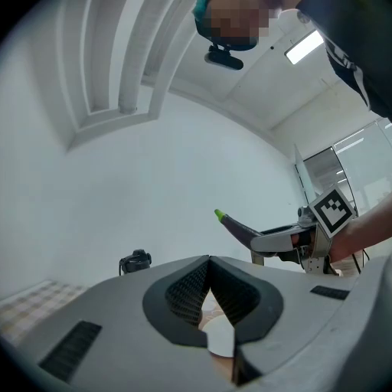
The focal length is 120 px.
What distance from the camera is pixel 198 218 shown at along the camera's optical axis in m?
0.72

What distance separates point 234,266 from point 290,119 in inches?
138.80

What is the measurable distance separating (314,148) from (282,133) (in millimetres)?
897

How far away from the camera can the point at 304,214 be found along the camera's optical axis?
0.547ft

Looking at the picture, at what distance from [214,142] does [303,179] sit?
213.8 cm

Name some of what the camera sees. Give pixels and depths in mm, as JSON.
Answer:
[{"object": "eggplant", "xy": [235, 227], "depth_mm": 239}]

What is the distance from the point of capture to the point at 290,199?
1403 millimetres

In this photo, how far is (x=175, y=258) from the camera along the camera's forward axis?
58.6 cm

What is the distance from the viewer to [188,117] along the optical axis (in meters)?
0.99

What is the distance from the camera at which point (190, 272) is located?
0.238 feet

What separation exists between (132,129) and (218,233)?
93.8cm

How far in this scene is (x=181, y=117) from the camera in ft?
3.12

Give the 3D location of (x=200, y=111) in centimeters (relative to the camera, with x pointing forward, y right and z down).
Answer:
(111.6, 2.9, -93.8)

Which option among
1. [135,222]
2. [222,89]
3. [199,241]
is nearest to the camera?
[135,222]

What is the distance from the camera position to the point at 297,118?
180.6 cm

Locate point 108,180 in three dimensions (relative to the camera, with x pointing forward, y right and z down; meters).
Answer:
(0.573, -0.486, -0.085)

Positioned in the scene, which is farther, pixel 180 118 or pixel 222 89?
pixel 222 89

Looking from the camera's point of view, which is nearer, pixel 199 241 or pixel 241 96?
pixel 199 241
